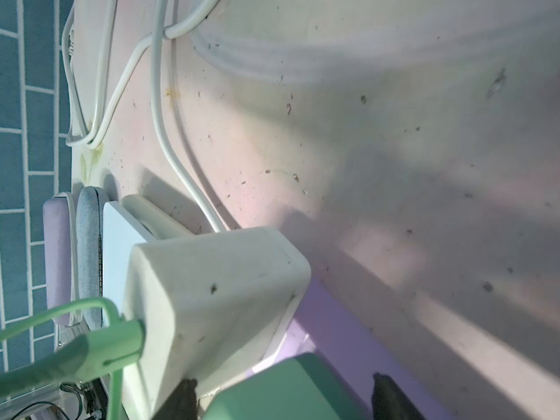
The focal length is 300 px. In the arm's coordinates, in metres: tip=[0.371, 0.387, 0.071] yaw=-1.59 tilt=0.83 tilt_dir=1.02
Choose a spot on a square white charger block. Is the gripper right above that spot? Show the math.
Square white charger block: pixel (213, 290)
Going straight down, the gripper lands at: (279, 390)
Error right in the picture ~ -0.011 m
Error up in the picture ~ 0.032 m
Picture right, in the arm's axes = (cos(yaw), sin(yaw)) = (cos(-1.59), sin(-1.59)) = (-0.019, -1.000)
Picture up, in the arm's axes = (-sin(yaw), cos(yaw)) = (1.000, -0.019)
Move = error right * picture right + error up * picture up = -0.011 * (-0.019, -1.000) + 0.032 * (1.000, -0.019) = (0.032, 0.010) m
New position = tip + move = (0.371, 0.387) + (0.032, 0.010) = (0.403, 0.397) m
Distance to move = sqrt(0.032**2 + 0.010**2) = 0.034 m
Lined up (within 0.02 m)? 0.034 >= 0.02, so no
